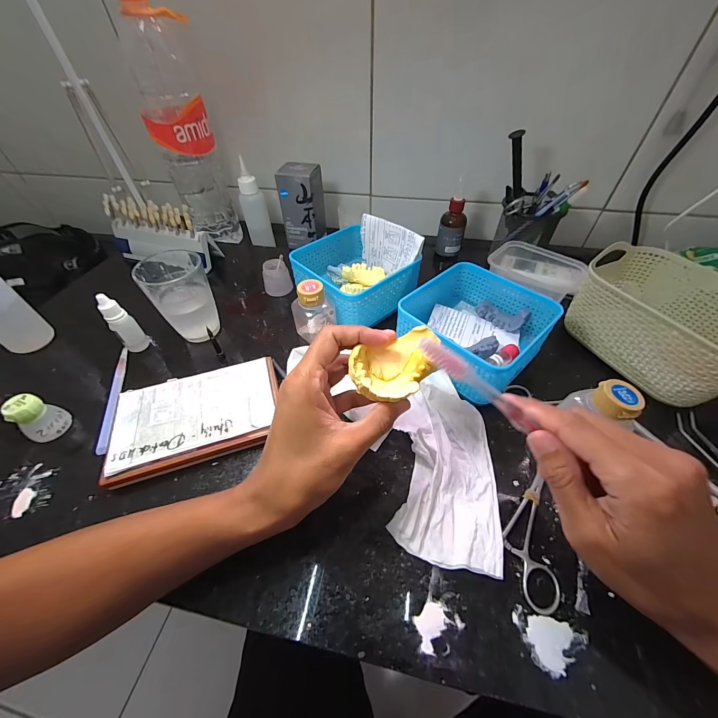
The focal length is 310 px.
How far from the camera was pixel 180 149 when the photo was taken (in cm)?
44.6

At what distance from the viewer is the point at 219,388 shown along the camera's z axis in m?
0.307

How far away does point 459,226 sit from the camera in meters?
0.497

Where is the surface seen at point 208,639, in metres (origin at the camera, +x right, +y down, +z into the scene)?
(-0.432, 0.802, 0.874)

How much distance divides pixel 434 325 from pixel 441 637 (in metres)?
0.281

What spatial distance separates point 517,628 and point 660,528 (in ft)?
0.394

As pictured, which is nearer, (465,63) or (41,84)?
(465,63)

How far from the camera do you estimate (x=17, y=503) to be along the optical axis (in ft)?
0.844

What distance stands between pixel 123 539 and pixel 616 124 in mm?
768

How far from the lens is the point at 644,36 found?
1.357 ft

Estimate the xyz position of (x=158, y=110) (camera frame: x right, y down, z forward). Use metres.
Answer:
(-0.282, -0.351, 0.430)

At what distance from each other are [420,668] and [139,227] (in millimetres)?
629

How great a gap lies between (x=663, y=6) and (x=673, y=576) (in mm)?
649

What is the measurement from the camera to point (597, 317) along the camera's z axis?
33.3cm

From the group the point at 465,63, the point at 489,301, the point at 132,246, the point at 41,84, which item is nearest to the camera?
the point at 489,301

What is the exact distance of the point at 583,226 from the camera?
21.84 inches

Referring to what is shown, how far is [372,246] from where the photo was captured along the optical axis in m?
0.425

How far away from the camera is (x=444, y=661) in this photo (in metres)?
0.192

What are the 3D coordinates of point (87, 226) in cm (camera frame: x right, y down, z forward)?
(-76.5, -37.4, 86.0)

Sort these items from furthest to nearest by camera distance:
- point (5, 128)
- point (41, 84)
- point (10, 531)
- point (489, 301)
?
1. point (41, 84)
2. point (5, 128)
3. point (489, 301)
4. point (10, 531)

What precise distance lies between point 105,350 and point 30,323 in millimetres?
82

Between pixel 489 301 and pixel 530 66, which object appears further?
pixel 530 66

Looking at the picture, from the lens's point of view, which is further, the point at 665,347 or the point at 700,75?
the point at 700,75
